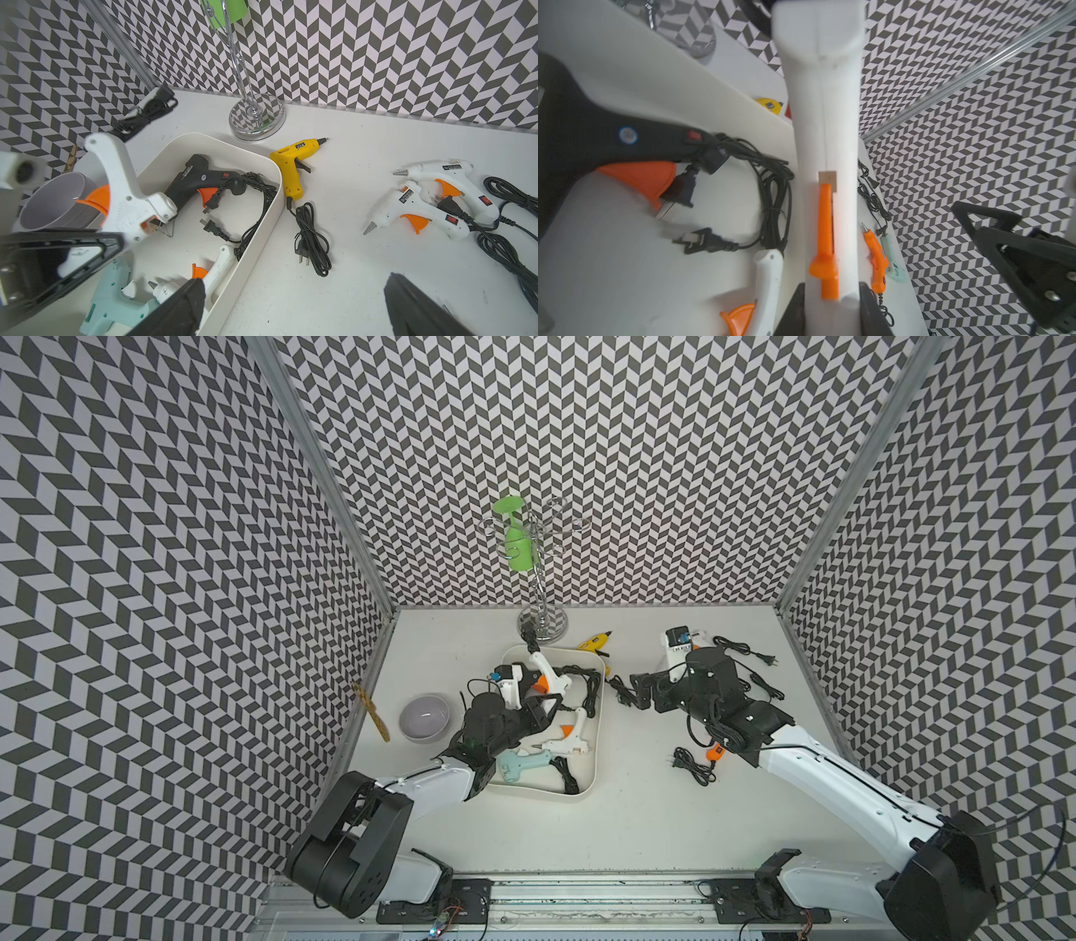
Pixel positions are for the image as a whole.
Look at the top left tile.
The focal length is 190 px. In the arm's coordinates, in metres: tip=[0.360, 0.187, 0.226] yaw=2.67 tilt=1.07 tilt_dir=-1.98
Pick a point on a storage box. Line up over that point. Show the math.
Storage box: at (186, 247)
Where the gripper would land: (299, 303)
Error right in the picture ≈ -0.194 m
Error up in the picture ≈ 0.075 m
Picture right, in the arm's axes = (cos(yaw), sin(yaw)) = (cos(2.67), sin(2.67)) = (-0.891, 0.454)
Picture up, in the arm's axes = (-sin(yaw), cos(yaw)) = (-0.454, -0.891)
Move = error right · picture right + error up · picture up = -0.194 · (-0.891, 0.454) + 0.075 · (-0.454, -0.891) = (0.139, -0.155) m
New position = tip + move = (0.360, 0.187) + (0.139, -0.155) = (0.499, 0.032) m
Distance to move = √(0.139² + (-0.155)²) = 0.208 m
Lined up before moving (within 0.02 m)? 0.208 ≥ 0.02, so no
